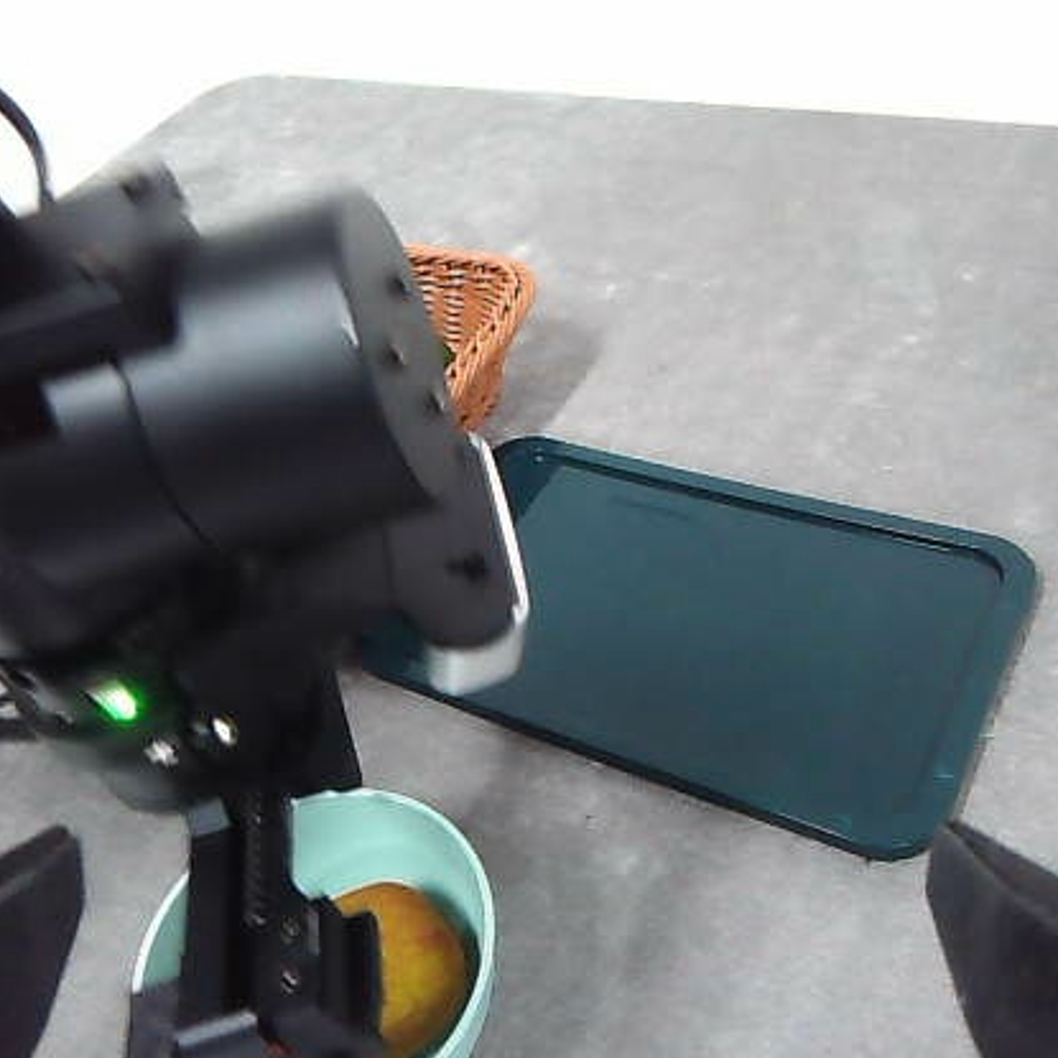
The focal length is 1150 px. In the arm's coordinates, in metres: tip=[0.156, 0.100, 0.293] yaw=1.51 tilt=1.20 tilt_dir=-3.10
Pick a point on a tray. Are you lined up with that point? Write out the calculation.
Tray: pixel (740, 628)
Spot straight below the gripper: below the image
Offset right in the image ≈ 0.038 m
Offset up in the image ≈ 0.273 m
Image right, in the arm's axes = (cos(yaw), sin(yaw)) = (cos(1.51), sin(1.51)) = (0.061, 0.998)
Image up, in the arm's axes = (-sin(yaw), cos(yaw)) = (-0.998, 0.061)
Move = offset right × image right + offset up × image up = 0.038 × (0.061, 0.998) + 0.273 × (-0.998, 0.061) = (-0.270, 0.055) m
Goal = tip + move = (0.156, 0.100) + (-0.270, 0.055) = (-0.114, 0.155) m
Length of the move = √((-0.270)² + 0.055²) = 0.276 m
Lined up (within 0.02 m)? 0.276 ≥ 0.02, so no
